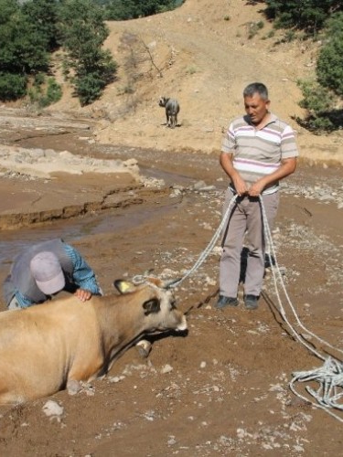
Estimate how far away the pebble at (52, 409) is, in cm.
418.0
